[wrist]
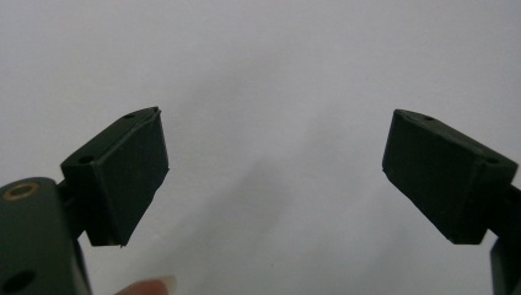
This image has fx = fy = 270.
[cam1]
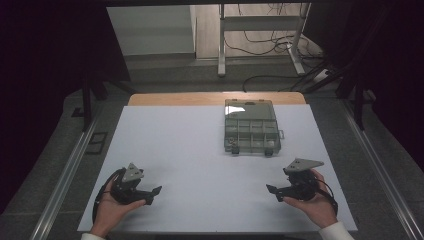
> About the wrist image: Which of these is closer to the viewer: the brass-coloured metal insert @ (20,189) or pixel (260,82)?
The brass-coloured metal insert @ (20,189).
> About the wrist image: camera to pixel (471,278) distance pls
~12.1 cm.
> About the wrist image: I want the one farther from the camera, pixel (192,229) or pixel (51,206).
Pixel (192,229).
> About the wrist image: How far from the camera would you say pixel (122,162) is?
~7.1 cm.
